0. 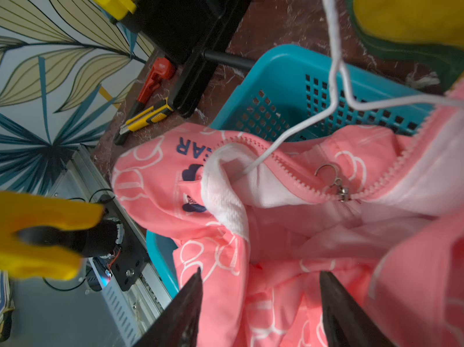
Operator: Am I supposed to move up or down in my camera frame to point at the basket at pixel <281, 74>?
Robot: up
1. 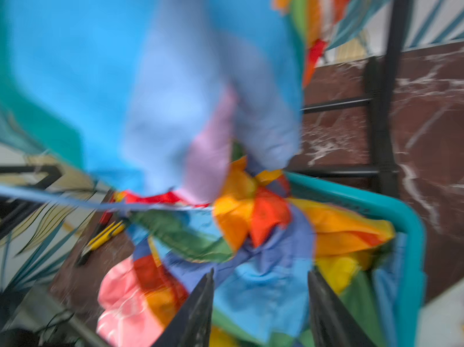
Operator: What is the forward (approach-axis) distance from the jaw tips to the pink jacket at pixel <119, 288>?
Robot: 9.3 cm
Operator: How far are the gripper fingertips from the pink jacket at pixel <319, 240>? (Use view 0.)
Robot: 9.1 cm
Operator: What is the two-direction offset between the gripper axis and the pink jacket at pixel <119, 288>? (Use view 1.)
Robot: left by 17.8 cm; down by 14.5 cm
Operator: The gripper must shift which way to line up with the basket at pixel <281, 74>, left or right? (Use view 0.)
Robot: right
